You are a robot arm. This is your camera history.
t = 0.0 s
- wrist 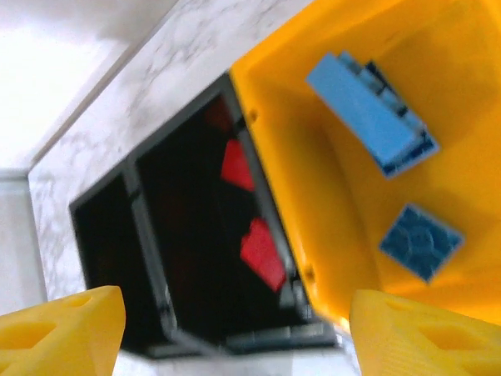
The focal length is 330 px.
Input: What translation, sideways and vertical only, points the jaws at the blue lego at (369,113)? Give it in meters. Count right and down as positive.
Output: +0.064, -0.033
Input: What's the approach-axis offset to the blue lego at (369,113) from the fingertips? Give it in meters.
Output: 0.091
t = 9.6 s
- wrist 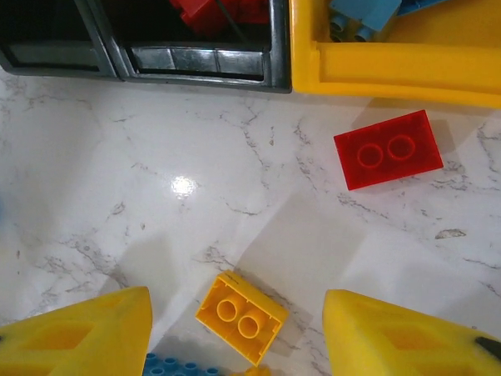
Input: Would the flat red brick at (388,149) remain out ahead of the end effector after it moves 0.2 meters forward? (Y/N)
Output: N.
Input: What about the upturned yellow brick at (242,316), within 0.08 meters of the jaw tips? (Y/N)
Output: N.
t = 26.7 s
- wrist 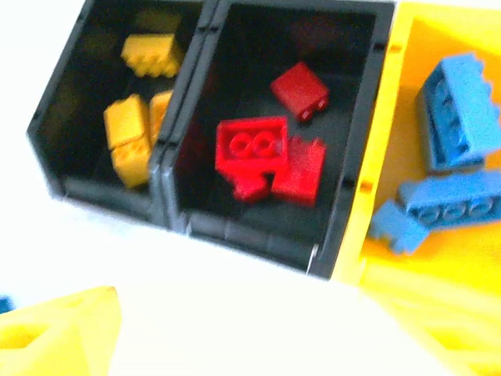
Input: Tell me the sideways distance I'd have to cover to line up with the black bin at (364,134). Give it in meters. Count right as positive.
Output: +0.072
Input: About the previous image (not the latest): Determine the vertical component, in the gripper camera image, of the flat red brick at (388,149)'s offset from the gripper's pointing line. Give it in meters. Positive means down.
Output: -0.012
